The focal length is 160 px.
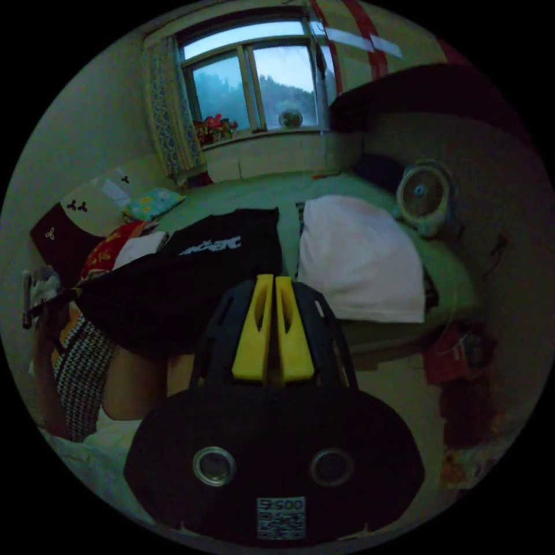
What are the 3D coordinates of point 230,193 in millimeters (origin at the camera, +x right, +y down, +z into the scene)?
(-594, -1069, 1739)

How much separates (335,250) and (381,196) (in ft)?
4.149

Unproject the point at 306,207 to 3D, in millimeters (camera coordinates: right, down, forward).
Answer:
(121, -341, 683)

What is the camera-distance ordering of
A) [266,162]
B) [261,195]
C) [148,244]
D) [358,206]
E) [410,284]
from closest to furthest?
[410,284] → [358,206] → [148,244] → [261,195] → [266,162]

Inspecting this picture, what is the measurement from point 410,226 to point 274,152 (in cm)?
241.1

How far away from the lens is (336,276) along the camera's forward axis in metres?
0.480

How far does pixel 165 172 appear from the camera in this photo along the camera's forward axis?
2.177 meters

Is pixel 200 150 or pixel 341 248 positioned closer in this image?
pixel 341 248

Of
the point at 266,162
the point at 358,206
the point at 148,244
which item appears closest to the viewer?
the point at 358,206

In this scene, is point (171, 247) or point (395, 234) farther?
point (171, 247)

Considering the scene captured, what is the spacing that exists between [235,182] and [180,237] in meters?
1.708

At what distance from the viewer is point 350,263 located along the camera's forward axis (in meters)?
0.482

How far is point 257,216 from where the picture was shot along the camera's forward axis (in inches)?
41.20

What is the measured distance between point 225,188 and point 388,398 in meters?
2.887

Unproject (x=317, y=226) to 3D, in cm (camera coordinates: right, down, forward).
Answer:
(14.5, -21.7, 60.0)

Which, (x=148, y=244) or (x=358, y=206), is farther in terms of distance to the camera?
(x=148, y=244)

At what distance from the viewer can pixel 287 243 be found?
0.823 metres

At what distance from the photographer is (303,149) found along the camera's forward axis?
2066 millimetres

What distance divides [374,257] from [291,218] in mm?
696

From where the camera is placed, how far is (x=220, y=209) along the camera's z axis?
1.381 meters

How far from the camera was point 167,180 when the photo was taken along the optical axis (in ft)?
7.540

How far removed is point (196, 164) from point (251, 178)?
1113mm

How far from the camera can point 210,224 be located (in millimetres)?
1111
